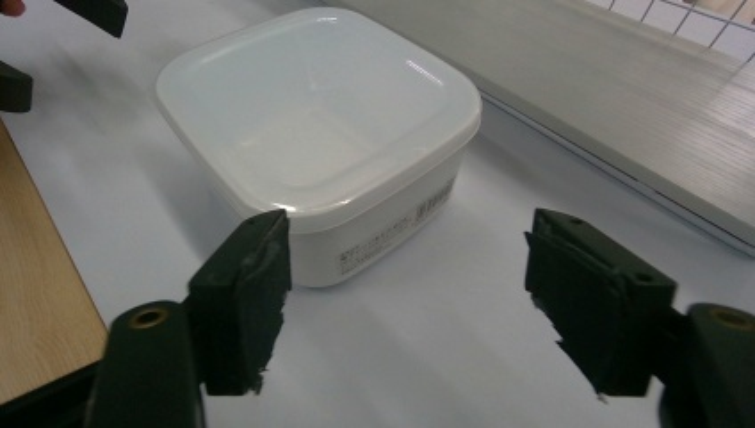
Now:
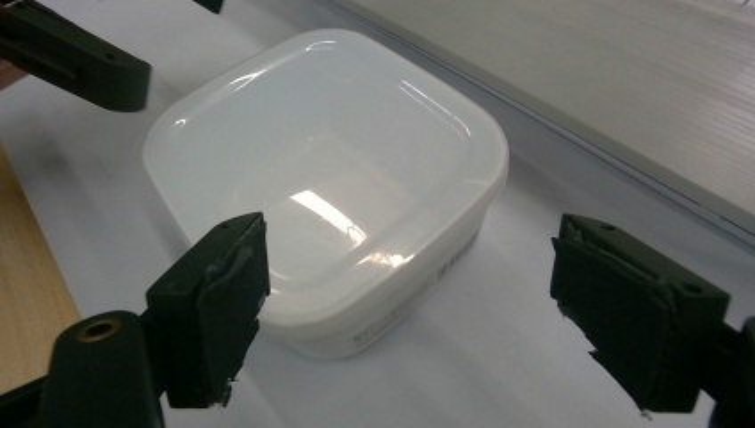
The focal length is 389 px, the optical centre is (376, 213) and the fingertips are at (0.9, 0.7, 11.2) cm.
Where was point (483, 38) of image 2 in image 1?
[460, 41]
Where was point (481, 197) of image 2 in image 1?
[459, 134]
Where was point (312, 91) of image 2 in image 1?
[315, 53]
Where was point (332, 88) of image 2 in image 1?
[332, 51]
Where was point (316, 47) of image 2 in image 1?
[319, 21]
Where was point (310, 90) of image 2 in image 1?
[313, 51]
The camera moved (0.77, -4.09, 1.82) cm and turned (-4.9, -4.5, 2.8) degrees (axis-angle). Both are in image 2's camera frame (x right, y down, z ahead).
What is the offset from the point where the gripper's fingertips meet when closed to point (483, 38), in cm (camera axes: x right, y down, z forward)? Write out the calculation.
In image 1: (460, 41)
Lens distortion: small
Corrected for the turn = (460, 41) rotated by (4.9, 4.5, -2.8) degrees = (487, -9)
Disparity in y = -9 - 38 = -47 px
Pixels from centre = -9 - 213 = -222 px
Depth = (focal length * move down - pixels from centre * move ahead) / disparity = (389 * (-4.09) - (-222) * 1.82) / (-47) = (-1591.01 - (-404.04)) / (-47) = -1186.97 / (-47) = 25.3 cm
Right of the camera = (x - centre x) * depth / focal length = (483 - 376) * 25.3 / 389 = 7.0 cm
Down from the camera = (y - centre y) * depth / focal length = (38 - 213) * 25.3 / 389 = -11.4 cm
Offset = (right, down, depth) - fingertips = (7.0, -11.4, 25.3) - (0.9, 0.7, 11.2) = (6.1, -12.1, 14.1) cm
Between the fingers? no
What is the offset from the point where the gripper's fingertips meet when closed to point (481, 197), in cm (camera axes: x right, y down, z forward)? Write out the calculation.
In image 1: (459, 134)
Lens distortion: small
Corrected for the turn = (459, 134) rotated by (4.9, 4.5, -2.8) degrees = (489, 92)
Disparity in y = 92 - 197 = -105 px
Pixels from centre = 92 - 213 = -121 px
Depth = (focal length * move down - pixels from centre * move ahead) / disparity = (389 * (-4.09) - (-121) * 1.82) / (-105) = (-1591.01 - (-220.22)) / (-105) = -1370.79 / (-105) = 13.1 cm
Right of the camera = (x - centre x) * depth / focal length = (481 - 376) * 13.1 / 389 = 3.5 cm
Down from the camera = (y - centre y) * depth / focal length = (197 - 213) * 13.1 / 389 = -0.5 cm
Offset = (right, down, depth) - fingertips = (3.5, -0.5, 13.1) - (0.9, 0.7, 11.2) = (2.6, -1.2, 1.9) cm
Between the fingers? no
